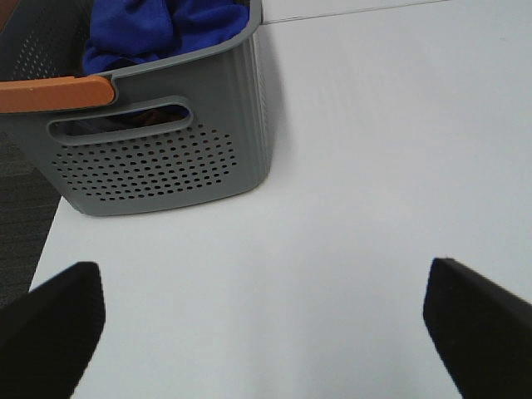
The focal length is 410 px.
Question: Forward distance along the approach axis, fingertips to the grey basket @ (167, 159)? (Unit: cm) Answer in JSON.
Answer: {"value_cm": 27.3}

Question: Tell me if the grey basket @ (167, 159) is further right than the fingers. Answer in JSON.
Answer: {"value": false}

